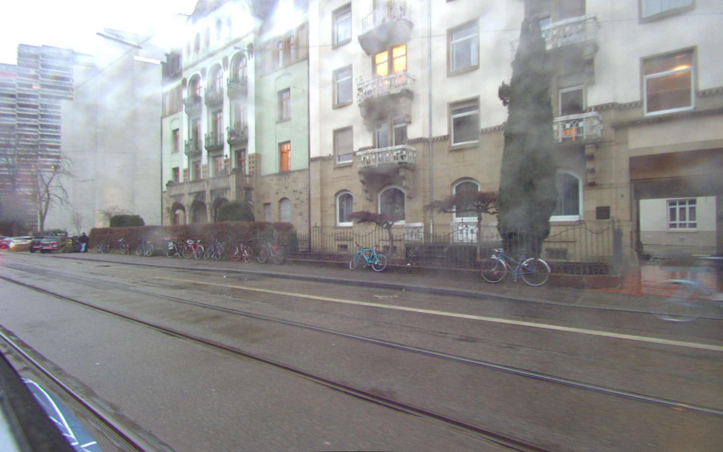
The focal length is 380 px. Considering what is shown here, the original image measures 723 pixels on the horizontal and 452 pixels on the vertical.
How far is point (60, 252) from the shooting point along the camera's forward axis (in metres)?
32.2

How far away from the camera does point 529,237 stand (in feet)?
34.5

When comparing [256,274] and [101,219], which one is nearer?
[256,274]

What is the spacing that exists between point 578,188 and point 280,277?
1195cm

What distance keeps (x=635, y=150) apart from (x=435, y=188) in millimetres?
7886

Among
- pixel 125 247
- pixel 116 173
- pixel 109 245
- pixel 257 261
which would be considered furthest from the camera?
pixel 116 173

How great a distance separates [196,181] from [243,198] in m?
9.01

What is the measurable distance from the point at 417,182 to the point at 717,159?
427 inches

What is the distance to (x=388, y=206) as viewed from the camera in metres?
20.8

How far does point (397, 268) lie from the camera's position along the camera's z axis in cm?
1244

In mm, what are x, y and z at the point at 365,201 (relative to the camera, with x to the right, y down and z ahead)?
(522, -1238, 20502)

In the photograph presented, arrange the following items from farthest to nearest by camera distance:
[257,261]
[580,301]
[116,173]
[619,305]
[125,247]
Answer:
1. [116,173]
2. [125,247]
3. [257,261]
4. [580,301]
5. [619,305]

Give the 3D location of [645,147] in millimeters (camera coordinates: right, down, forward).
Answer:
(10115, -2638, 13113)

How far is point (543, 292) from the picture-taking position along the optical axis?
9.32m

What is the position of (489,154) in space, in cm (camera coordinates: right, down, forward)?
(594, -301, 1673)

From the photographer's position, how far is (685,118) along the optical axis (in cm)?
1248

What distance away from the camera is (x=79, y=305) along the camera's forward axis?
820 cm

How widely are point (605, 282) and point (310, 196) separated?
56.2 feet

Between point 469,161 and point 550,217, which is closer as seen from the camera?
point 550,217

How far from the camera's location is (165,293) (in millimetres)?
9611

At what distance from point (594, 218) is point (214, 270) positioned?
1475cm

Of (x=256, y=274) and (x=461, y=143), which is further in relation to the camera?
(x=461, y=143)

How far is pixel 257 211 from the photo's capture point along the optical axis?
1036 inches
